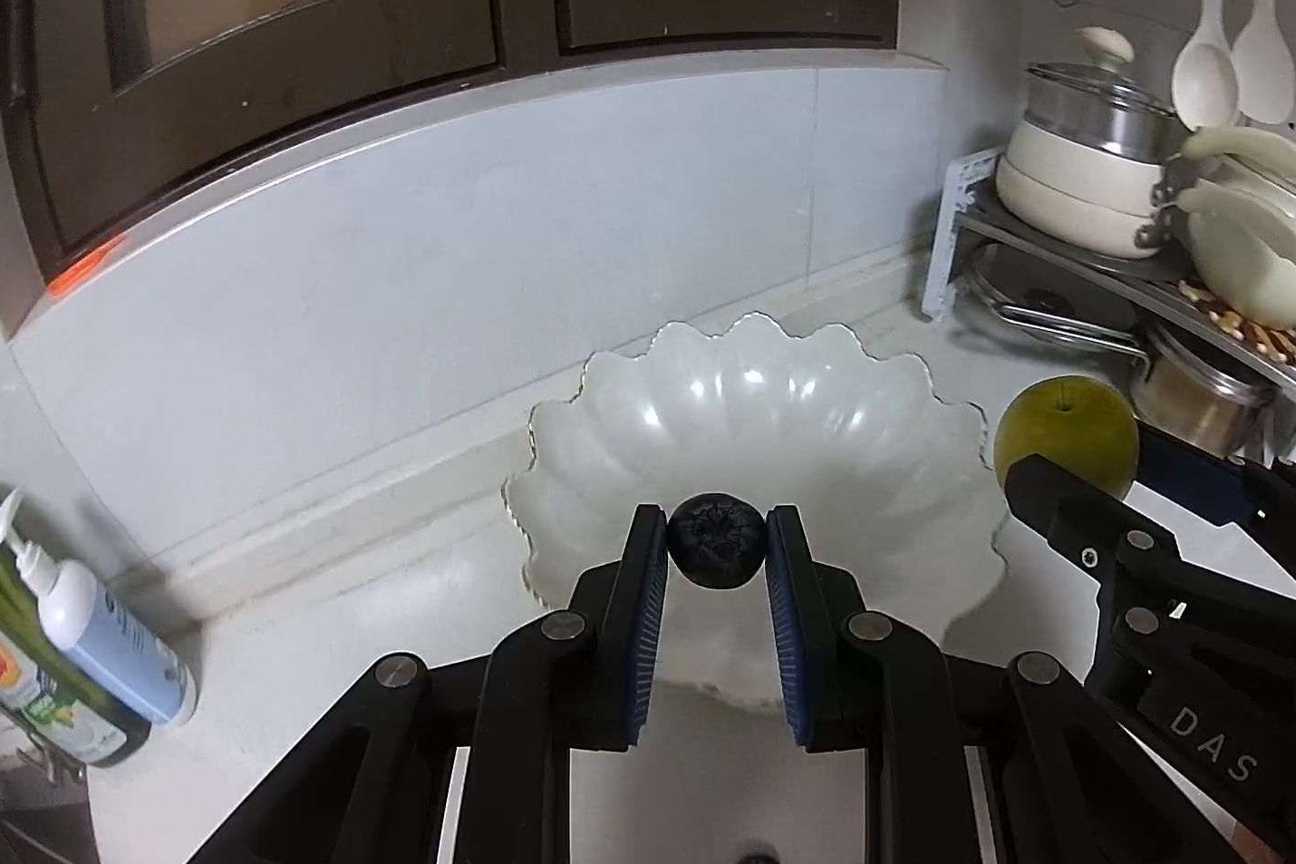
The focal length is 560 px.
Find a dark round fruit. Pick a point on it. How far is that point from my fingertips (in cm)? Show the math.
Where the fingertips would meet: at (714, 524), depth ~ 13.1 cm
Dark round fruit: at (713, 534), depth ~ 12.0 cm
Ahead = object depth - fingertip depth = 12.0 - 13.1 = -1.1 cm
Right of the fingertips ~ 0.0 cm
Down from the fingertips ~ 0.0 cm
Total distance = sqrt(ahead**2 + right**2 + down**2) = sqrt((-1.1)**2 + 0.0**2 + 0.0**2) = 1.1 cm
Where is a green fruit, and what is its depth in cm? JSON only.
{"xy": [1076, 423], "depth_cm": 13.6}
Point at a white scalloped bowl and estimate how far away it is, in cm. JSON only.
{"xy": [764, 415], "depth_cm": 40.8}
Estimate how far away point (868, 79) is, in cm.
40.7
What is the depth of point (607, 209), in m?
0.34
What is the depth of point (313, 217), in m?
0.23
